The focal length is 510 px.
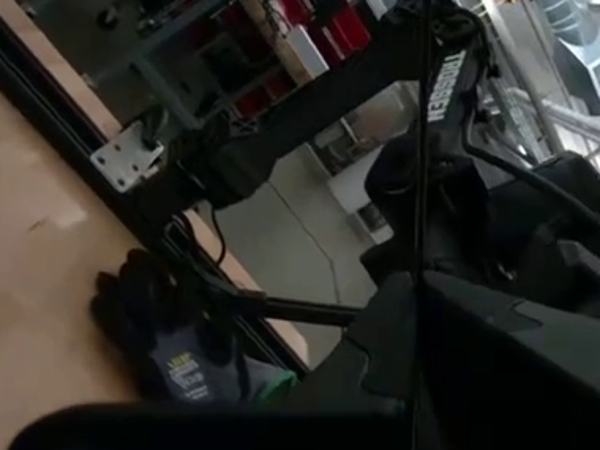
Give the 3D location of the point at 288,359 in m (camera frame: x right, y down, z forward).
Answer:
(-0.013, 0.179, 0.700)

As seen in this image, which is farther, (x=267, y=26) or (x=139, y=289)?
(x=267, y=26)

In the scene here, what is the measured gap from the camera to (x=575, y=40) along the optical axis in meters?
3.37

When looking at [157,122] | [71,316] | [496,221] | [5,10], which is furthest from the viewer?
[157,122]

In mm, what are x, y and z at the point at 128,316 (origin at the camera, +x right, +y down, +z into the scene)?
(-139, 75, 446)

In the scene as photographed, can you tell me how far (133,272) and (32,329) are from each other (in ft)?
0.34

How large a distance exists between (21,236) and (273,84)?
294.5 centimetres

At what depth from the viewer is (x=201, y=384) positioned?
1.546 ft

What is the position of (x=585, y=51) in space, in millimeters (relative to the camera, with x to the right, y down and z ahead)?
(2026, -1239, 3351)

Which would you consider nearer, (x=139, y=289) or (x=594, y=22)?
(x=139, y=289)

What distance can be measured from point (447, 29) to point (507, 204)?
0.23 meters

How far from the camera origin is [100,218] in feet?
1.78

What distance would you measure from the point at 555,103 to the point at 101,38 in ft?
12.09

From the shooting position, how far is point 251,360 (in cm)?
51.9

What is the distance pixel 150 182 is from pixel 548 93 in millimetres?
4659

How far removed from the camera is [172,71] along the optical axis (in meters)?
3.05

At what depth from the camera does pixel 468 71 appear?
41.6cm

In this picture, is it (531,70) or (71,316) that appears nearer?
(71,316)

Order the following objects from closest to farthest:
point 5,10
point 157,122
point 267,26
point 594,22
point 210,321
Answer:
point 210,321
point 5,10
point 157,122
point 267,26
point 594,22

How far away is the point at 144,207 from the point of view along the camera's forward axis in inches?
22.84

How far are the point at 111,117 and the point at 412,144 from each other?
0.49 m

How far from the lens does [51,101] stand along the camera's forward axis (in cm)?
55.8

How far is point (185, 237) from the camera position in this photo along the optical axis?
24.93 inches
